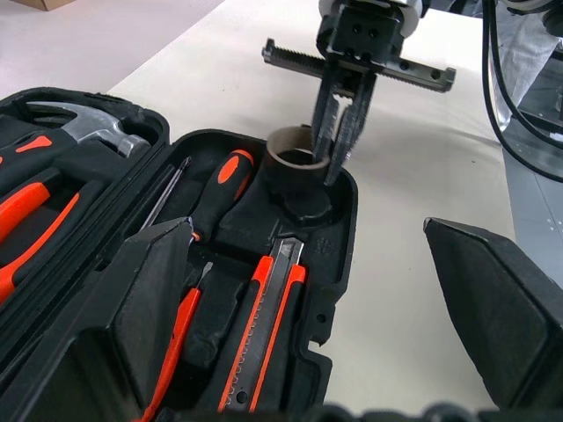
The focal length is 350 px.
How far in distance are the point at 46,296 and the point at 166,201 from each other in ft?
0.289

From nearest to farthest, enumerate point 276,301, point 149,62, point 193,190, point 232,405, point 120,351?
point 120,351 < point 232,405 < point 276,301 < point 193,190 < point 149,62

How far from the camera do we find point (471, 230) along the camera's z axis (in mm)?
83

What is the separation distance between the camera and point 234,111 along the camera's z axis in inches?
13.17

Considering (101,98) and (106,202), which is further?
(101,98)

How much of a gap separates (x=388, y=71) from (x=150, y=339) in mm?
206

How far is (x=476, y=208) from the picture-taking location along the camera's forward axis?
281mm

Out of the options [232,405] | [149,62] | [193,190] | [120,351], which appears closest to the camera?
[120,351]

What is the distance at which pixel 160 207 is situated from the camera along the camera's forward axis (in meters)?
0.225

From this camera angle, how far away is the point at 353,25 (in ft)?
0.669

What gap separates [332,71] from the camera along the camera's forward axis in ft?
0.722

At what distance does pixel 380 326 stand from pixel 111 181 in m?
0.198

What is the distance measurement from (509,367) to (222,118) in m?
0.304

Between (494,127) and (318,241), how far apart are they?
0.266m

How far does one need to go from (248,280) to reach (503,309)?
148 mm

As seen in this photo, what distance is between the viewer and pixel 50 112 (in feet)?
0.910

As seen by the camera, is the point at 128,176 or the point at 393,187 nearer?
the point at 128,176

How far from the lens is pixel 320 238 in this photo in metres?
0.219

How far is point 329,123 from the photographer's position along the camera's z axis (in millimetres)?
228

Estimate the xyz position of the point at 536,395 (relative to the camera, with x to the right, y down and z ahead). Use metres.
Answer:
(0.046, 0.033, 0.061)

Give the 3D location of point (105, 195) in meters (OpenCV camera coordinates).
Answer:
(-0.111, -0.012, 0.217)

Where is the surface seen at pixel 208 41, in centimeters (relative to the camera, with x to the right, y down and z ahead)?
(-9.0, -21.6, 42.7)

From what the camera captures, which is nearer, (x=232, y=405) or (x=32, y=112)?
(x=232, y=405)
